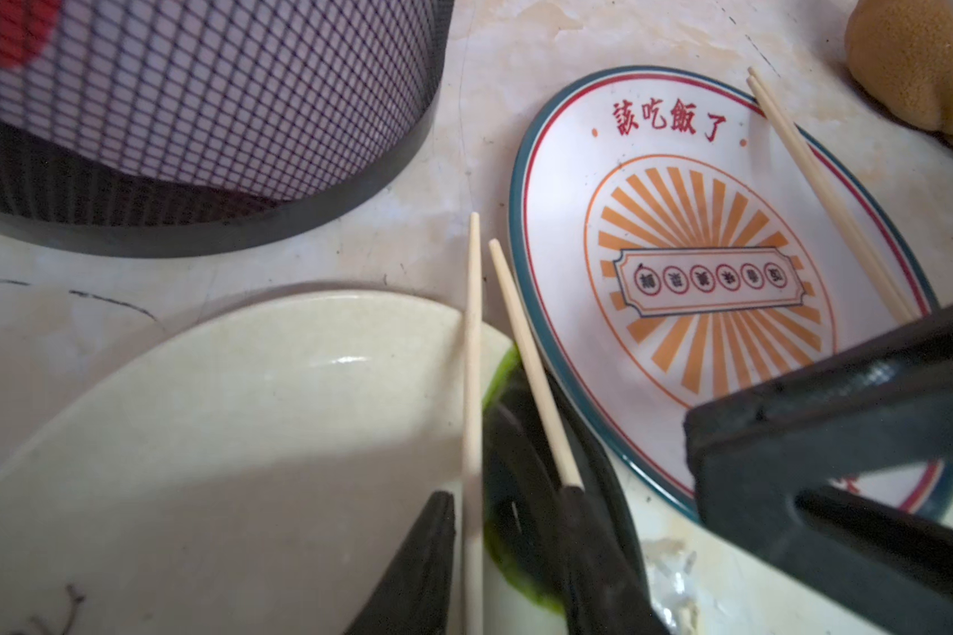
Turn this picture through a full turn: is the white sunburst plate seen at x=708, y=287 then on the left or right of it?
Right.
For someone standing in front of the camera and facing it, is the cream plate seen at x=222, y=427 to their right or left?
Right.
